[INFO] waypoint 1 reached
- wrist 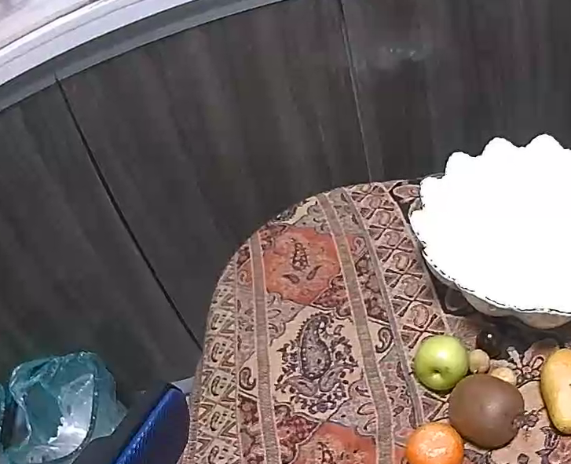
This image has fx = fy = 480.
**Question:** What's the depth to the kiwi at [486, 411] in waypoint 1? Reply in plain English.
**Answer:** The kiwi at [486, 411] in waypoint 1 has a depth from the camera of 33 centimeters.

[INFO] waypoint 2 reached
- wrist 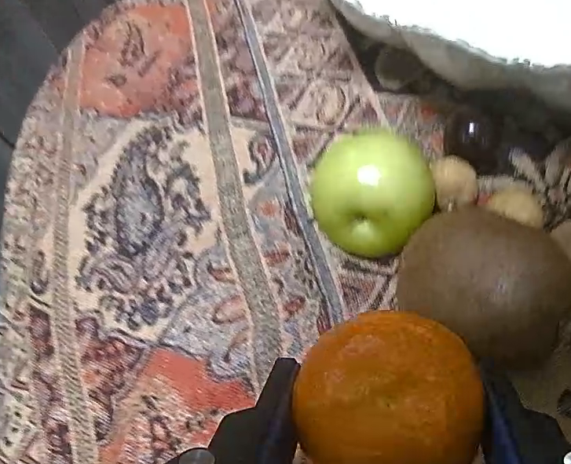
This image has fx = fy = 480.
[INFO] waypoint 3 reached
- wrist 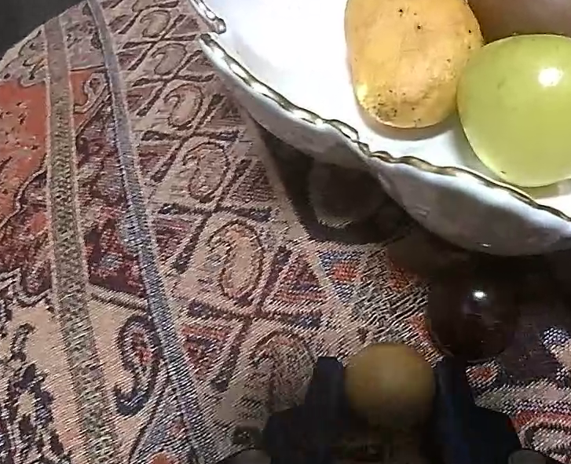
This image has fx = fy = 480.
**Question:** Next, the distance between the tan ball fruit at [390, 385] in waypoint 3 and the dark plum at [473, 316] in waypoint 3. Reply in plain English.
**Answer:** In the real scene, the tan ball fruit at [390, 385] in waypoint 3 and the dark plum at [473, 316] in waypoint 3 are separated by 3 centimeters, point to point.

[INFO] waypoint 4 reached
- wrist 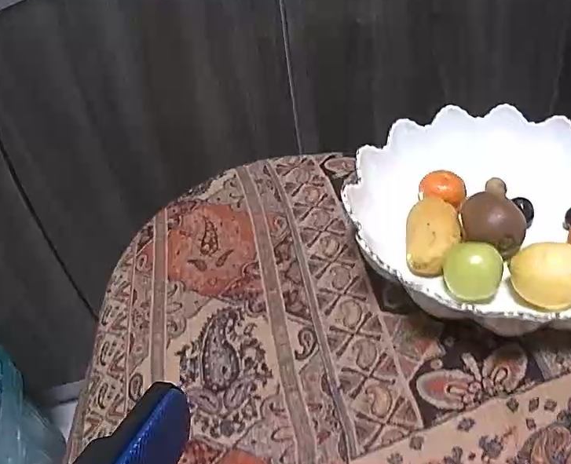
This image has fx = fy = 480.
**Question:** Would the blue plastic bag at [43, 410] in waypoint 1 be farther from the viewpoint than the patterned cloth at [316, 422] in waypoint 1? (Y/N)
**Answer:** Y

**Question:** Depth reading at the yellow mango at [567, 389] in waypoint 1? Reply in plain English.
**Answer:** The z-distance from the camera to the yellow mango at [567, 389] in waypoint 1 is 32 centimeters.

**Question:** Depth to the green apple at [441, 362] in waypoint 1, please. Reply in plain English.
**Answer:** The depth of the green apple at [441, 362] in waypoint 1 is 38 centimeters.

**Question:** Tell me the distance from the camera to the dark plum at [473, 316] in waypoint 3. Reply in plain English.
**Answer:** The dark plum at [473, 316] in waypoint 3 sits 11 centimeters from the camera.

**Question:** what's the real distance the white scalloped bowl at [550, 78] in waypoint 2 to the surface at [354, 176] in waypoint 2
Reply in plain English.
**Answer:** Measured point to point, the white scalloped bowl at [550, 78] in waypoint 2 and the surface at [354, 176] in waypoint 2 are 8 centimeters apart.

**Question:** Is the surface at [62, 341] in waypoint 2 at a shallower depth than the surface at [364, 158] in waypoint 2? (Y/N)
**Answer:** N

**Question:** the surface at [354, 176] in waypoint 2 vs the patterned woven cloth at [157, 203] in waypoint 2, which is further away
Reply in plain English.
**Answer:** Depth comparison of the surface at [354, 176] in waypoint 2 and the patterned woven cloth at [157, 203] in waypoint 2: the farther is the patterned woven cloth at [157, 203] in waypoint 2.

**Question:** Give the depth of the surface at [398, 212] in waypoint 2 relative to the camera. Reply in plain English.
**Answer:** The camera sees the surface at [398, 212] in waypoint 2 at a depth of 17 centimeters.

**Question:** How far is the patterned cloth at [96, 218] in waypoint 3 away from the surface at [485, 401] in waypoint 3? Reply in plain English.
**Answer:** The actual distance between the patterned cloth at [96, 218] in waypoint 3 and the surface at [485, 401] in waypoint 3 is close to 15 centimeters.

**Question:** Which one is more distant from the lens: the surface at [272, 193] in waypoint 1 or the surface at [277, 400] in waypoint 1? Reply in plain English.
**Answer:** Comparing how far the surface at [272, 193] in waypoint 1 and the surface at [277, 400] in waypoint 1 are from the camera, the farther is the surface at [272, 193] in waypoint 1.

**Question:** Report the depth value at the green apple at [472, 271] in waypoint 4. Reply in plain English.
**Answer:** In camera coordinates, the green apple at [472, 271] in waypoint 4 has a depth of 34 centimeters.

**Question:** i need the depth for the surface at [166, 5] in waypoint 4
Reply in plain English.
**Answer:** The range from the camera to the surface at [166, 5] in waypoint 4 is 51 centimeters.

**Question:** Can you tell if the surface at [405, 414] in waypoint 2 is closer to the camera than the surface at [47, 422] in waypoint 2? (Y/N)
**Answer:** Y

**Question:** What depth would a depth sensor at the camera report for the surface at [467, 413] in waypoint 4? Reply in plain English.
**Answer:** The distance between the lens and the surface at [467, 413] in waypoint 4 is 30 centimeters.

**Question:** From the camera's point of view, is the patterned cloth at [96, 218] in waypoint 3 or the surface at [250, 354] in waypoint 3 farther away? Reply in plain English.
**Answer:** Of the surface at [250, 354] in waypoint 3 and the patterned cloth at [96, 218] in waypoint 3, the one with the larger depth is the patterned cloth at [96, 218] in waypoint 3.

